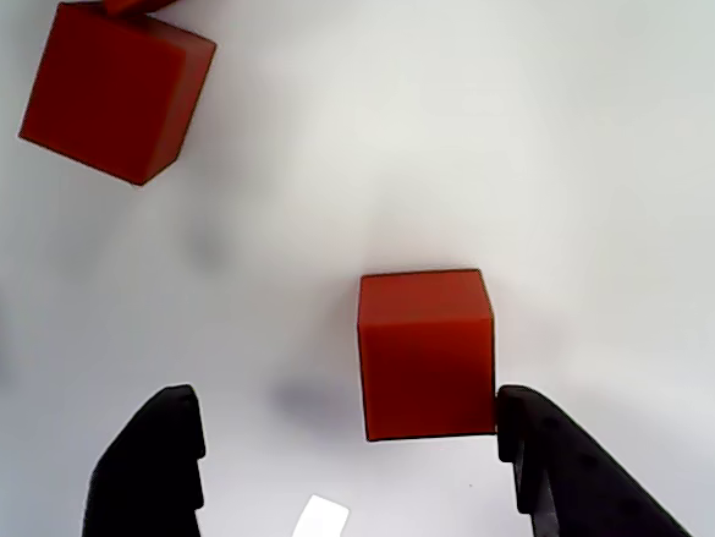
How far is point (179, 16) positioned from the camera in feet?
0.377

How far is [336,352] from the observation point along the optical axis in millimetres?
131

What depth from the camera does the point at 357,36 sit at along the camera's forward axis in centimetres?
11.7

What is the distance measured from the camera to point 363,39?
117 millimetres
